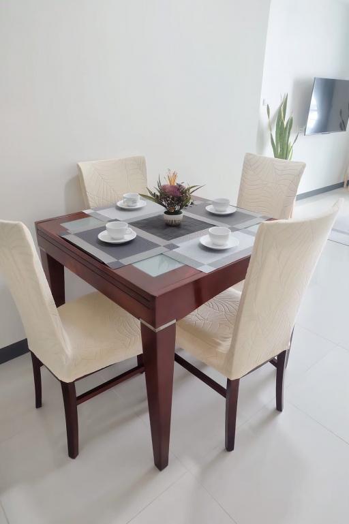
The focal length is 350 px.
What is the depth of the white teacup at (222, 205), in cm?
183.6
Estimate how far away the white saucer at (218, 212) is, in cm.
185.4
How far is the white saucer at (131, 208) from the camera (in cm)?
186.1
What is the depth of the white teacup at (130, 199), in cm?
187.5
